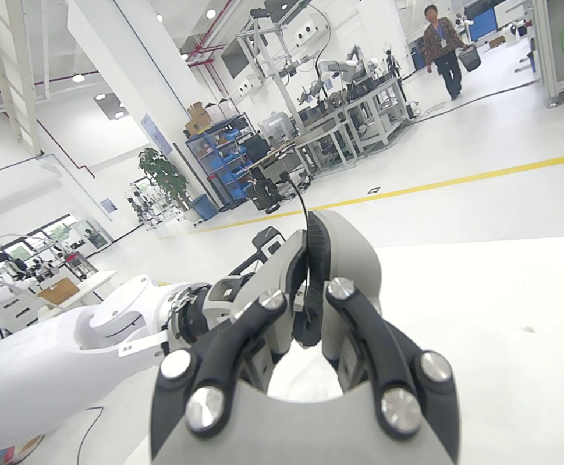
The point at column 425, row 105 lies at roughly 4.11 m from the camera.
In camera coordinates, the point at column 248, row 27 has a depth of 3.57 m.
The distance between the camera and the point at column 279, row 48 comes out to 4.39 m.
The distance from the camera to the point at column 249, row 166 is 4.06 m.
